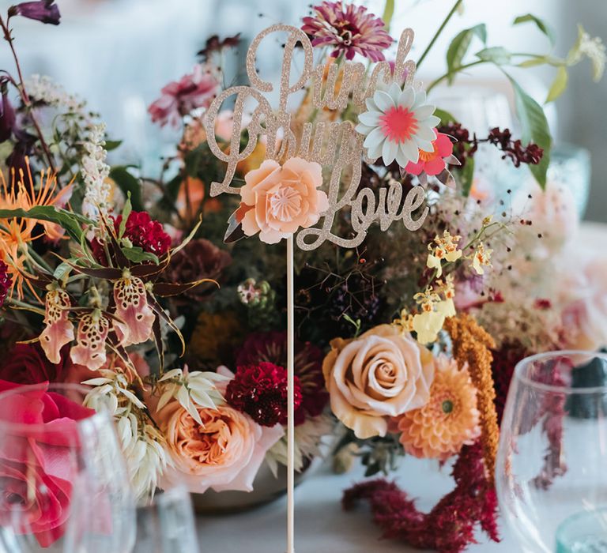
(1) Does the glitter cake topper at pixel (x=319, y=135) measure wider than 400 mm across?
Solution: No.
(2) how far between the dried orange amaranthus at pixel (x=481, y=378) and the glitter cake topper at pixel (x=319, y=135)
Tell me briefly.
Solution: 238 mm or so.
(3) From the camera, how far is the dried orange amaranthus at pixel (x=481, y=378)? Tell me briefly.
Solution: Somewhere near 914 mm.
